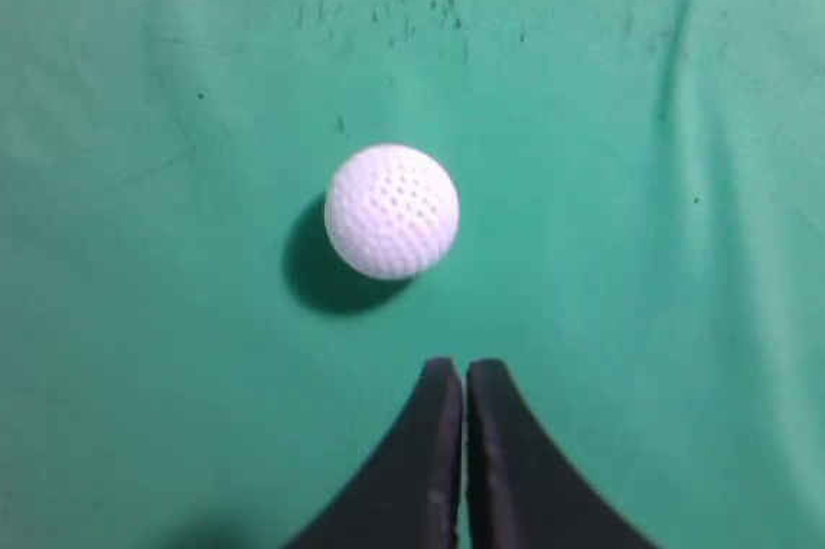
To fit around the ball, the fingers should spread 1.5 inches.
